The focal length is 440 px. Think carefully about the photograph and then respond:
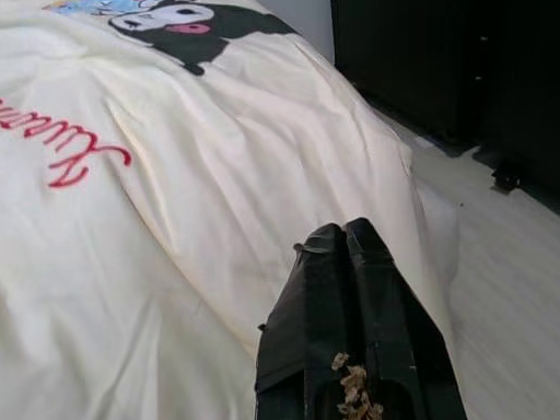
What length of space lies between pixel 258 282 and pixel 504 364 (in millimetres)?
573

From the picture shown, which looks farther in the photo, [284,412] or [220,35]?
[220,35]

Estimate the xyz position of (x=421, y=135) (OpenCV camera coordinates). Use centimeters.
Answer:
(32.9, -17.4, 101.7)

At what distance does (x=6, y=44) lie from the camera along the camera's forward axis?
0.407 meters

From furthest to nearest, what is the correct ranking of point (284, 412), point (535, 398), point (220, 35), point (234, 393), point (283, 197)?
point (535, 398) > point (220, 35) > point (283, 197) > point (234, 393) > point (284, 412)

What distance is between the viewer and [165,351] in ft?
0.662

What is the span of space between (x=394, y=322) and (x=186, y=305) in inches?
6.24

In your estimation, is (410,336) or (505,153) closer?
(410,336)

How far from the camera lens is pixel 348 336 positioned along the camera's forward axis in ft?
0.231

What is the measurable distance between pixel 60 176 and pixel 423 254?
8.31 inches

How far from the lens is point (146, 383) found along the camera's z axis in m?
0.193

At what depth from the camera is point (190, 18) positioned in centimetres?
42.1

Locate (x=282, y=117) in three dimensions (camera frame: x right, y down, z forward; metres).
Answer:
(0.002, -0.061, 0.291)

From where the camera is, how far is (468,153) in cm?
95.7

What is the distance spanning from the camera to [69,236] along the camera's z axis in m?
0.216

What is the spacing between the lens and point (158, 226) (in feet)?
0.756

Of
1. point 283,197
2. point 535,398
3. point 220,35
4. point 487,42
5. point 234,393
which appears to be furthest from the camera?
point 487,42

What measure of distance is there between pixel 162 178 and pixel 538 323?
2.230 feet

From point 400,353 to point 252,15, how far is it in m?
0.426

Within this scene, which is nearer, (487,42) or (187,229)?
(187,229)

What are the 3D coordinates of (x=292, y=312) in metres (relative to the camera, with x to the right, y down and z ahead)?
(0.002, 0.017, 0.077)

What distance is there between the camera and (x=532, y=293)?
0.735 m

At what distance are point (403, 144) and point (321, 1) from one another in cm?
89.1
